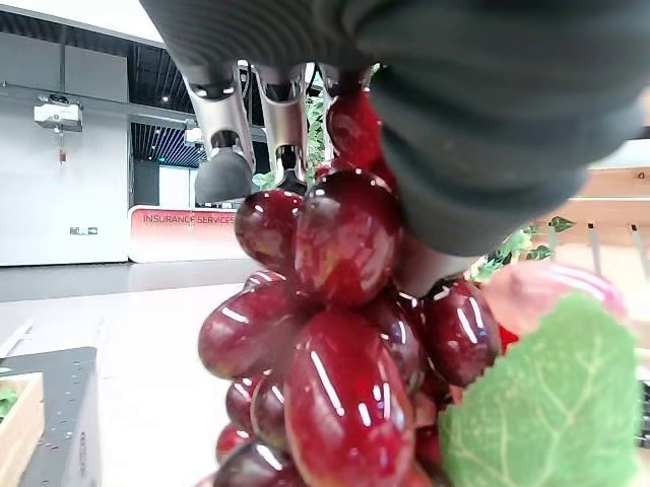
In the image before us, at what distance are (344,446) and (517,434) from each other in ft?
0.170

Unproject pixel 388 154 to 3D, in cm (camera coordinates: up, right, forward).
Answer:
(2.3, 1.2, 6.9)

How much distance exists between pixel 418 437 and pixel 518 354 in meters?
0.040

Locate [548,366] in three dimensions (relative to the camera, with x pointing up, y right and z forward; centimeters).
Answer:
(-2.7, 5.6, 8.2)

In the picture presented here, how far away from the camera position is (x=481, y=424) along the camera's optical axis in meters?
0.088

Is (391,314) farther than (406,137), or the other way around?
(391,314)

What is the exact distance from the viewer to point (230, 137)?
0.403 feet

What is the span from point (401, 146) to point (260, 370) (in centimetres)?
6.7

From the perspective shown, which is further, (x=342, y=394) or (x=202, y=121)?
(x=202, y=121)

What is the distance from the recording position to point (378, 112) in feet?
0.209

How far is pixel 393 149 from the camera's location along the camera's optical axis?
6.7 centimetres

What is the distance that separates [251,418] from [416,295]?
57 mm

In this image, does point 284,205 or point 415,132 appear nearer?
point 415,132

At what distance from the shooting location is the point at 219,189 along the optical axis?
0.374 feet

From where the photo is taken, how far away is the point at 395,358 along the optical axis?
0.073 metres

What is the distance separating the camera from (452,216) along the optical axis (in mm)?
66

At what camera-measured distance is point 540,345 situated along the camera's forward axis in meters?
0.084

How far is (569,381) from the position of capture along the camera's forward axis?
0.079m

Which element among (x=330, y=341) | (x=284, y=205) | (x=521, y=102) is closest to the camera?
(x=521, y=102)

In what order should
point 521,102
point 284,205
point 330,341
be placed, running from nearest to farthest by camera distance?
point 521,102 → point 330,341 → point 284,205

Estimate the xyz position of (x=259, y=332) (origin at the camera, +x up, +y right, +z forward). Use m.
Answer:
(-0.019, -0.019, 0.084)

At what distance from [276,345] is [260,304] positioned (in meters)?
0.012
